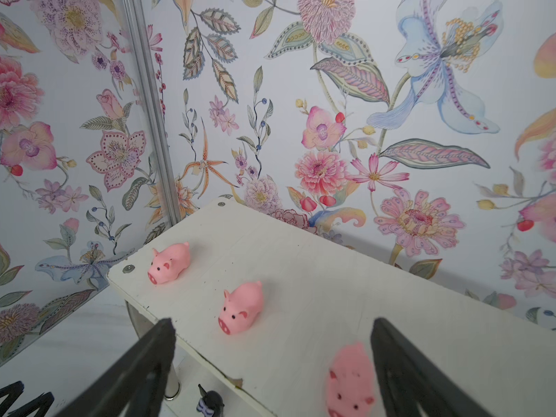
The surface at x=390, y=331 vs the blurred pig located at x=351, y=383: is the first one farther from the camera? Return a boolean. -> False
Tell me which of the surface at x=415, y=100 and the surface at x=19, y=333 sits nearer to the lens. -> The surface at x=415, y=100
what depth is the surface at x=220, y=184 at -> About 69.8 cm
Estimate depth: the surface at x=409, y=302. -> About 26.0 cm
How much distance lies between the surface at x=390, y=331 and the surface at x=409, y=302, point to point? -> About 20.9 cm
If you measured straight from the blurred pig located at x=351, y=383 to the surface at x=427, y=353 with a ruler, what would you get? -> About 9.4 cm
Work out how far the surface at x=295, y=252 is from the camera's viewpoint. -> About 30.9 cm
